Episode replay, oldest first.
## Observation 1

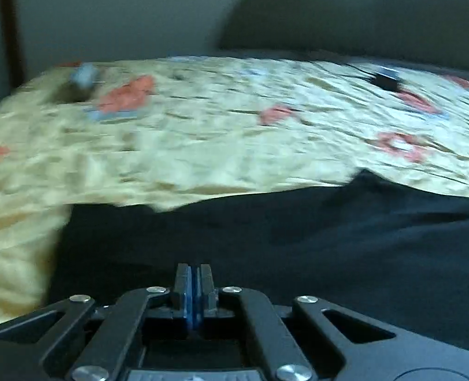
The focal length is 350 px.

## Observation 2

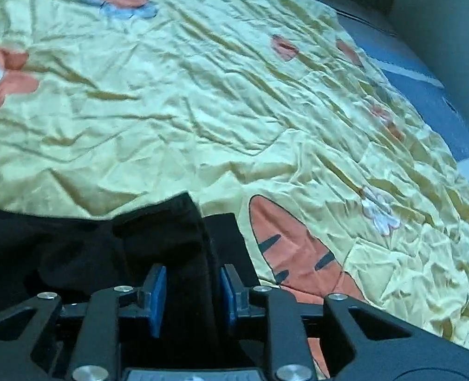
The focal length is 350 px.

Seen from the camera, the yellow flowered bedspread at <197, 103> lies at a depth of 33.7 cm.
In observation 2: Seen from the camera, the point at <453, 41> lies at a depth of 155.9 cm.
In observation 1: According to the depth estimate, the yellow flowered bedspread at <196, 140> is 44.2 cm from the camera.
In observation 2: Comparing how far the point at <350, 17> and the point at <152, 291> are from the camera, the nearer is the point at <152, 291>.
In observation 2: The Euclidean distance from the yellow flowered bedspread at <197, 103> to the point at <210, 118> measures 2.2 cm.
